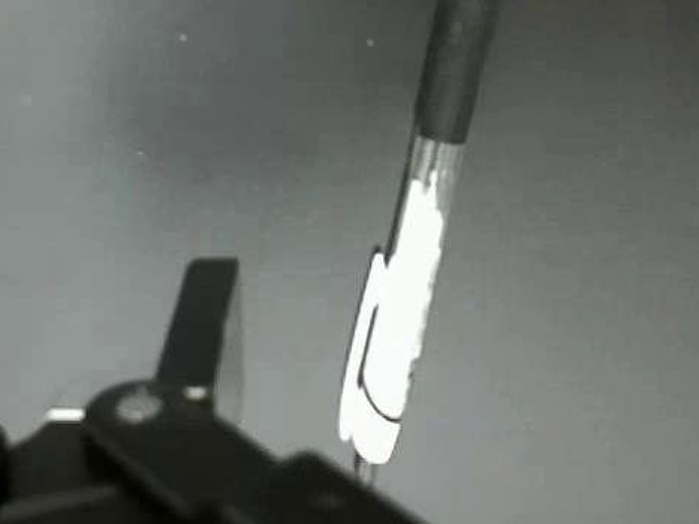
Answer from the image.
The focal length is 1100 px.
In this image, the depth of the spot at pixel (520, 202) is roughly 0.247 meters.
The spot at pixel (436, 357) appears at a camera distance of 0.259 meters.
The scene depth at the spot at pixel (313, 490) is 0.096 meters.
Looking through the camera, the spot at pixel (623, 291) is about 0.256 meters away.
Measured from the camera, the spot at pixel (144, 304) is 0.249 meters away.
The spot at pixel (171, 131) sits 0.236 meters from the camera.
